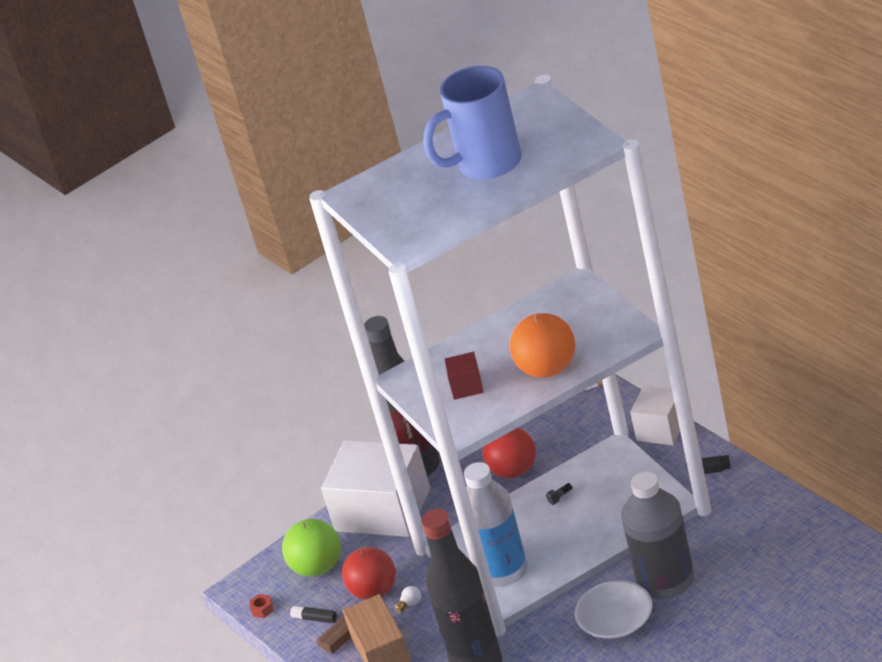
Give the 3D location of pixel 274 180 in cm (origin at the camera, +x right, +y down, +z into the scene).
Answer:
(-31.1, -28.0, 481.6)

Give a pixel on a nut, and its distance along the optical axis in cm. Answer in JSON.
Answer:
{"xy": [259, 602], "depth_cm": 311.0}

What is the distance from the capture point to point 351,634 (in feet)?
9.919

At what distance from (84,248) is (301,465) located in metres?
0.898

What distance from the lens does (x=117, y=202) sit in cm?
525.9

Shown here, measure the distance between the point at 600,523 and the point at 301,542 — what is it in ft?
1.174

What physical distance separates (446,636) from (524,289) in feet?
6.243

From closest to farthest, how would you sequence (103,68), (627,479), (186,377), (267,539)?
(627,479) → (267,539) → (186,377) → (103,68)

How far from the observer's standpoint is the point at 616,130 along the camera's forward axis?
508.7cm

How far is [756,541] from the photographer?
9.915ft

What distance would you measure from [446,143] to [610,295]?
0.300 m

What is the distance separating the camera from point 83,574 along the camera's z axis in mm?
4404

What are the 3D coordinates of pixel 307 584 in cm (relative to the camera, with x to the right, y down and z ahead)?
(-16.2, 30.6, 312.6)

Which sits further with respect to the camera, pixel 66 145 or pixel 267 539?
pixel 66 145

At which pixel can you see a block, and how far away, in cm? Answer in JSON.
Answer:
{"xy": [376, 632], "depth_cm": 296.6}

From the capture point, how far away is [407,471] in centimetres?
313.9

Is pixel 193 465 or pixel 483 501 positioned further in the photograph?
pixel 193 465

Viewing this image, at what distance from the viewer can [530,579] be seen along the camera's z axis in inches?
119.47

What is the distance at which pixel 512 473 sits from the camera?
3.168m
